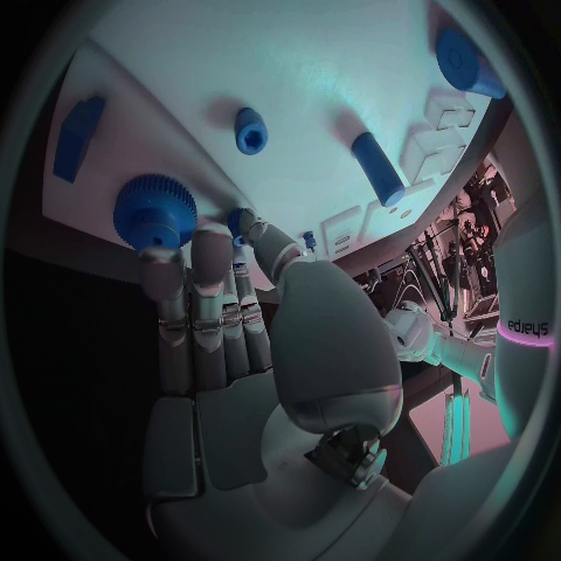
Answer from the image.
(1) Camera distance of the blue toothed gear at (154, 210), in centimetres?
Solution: Approximately 7.6 centimetres.
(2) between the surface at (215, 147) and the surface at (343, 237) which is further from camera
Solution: The surface at (343, 237).
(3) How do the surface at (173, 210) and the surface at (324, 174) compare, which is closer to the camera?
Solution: The surface at (173, 210).
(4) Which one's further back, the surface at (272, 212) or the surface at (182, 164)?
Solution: The surface at (272, 212).
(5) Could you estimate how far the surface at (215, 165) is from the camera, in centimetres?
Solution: Approximately 8.2 centimetres.
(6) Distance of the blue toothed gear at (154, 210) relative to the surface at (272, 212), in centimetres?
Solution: Approximately 9.2 centimetres.
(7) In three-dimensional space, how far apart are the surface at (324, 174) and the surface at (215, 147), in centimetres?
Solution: Approximately 7.8 centimetres.
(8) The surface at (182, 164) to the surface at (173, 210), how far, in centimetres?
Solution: Approximately 2.5 centimetres.
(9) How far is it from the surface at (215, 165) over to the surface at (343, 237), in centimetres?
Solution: Approximately 19.3 centimetres.
